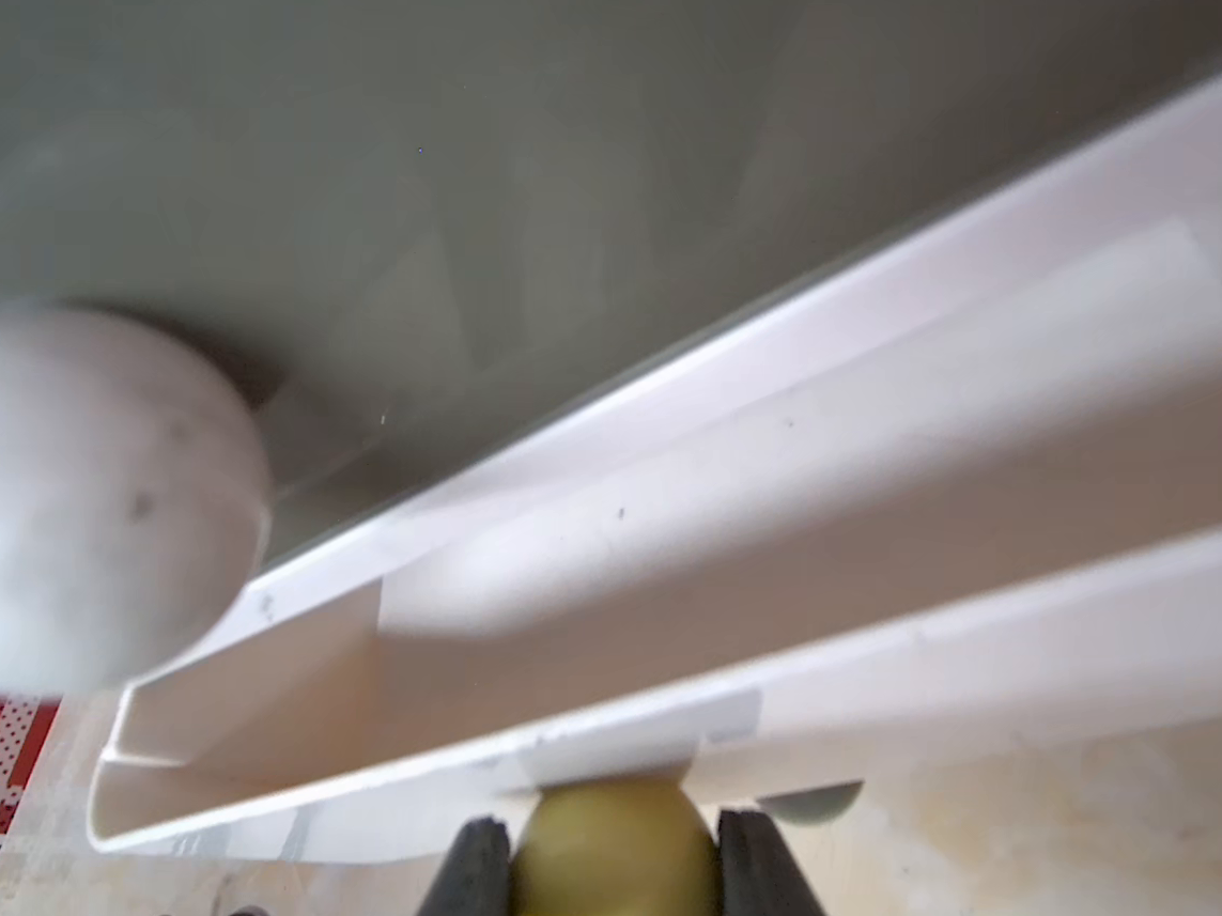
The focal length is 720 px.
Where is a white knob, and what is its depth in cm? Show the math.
Position in the image: (42, 472)
Opposite edges: (21, 311), (64, 693)
Span in the image = √((64 − 21)² + (693 − 311)²) = 384 px
Real span ≈ 2.7 cm
Depth = focal length × real span / span in the image = 720 × 2.7 / 384 = 5.1 cm
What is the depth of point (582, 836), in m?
0.09
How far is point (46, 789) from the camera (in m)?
0.49
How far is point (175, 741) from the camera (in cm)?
14.3
